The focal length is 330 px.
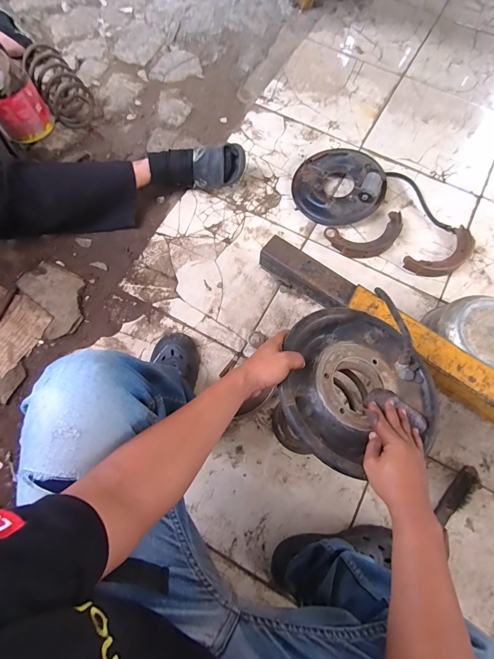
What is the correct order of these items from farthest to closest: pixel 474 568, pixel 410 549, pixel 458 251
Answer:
1. pixel 458 251
2. pixel 474 568
3. pixel 410 549

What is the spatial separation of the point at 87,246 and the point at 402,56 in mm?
1321

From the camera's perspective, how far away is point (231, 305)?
890mm

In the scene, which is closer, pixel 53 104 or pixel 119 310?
pixel 119 310

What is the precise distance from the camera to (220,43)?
1252mm

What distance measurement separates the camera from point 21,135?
1.019 m

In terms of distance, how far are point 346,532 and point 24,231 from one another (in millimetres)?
1123

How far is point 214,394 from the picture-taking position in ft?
1.403

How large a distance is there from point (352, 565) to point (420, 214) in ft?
3.068

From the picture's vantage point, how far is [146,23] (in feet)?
4.196

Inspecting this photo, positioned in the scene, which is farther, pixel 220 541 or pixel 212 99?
pixel 212 99

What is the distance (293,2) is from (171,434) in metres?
1.697

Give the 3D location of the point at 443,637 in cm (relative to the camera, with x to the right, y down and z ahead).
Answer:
(18.0, 28.1, 30.1)

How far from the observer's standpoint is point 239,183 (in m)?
1.031

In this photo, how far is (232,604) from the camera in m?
0.390

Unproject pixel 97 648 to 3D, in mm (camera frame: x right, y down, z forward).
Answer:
(-104, 222, 229)

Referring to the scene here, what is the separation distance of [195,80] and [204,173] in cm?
50.4

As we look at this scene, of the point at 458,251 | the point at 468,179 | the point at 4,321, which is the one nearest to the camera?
the point at 4,321

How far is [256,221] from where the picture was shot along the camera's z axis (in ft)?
3.253

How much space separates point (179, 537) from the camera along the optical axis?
400 millimetres

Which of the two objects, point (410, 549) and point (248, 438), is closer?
point (410, 549)

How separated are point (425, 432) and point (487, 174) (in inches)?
38.50

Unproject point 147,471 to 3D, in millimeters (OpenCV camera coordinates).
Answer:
(-102, 146, 339)
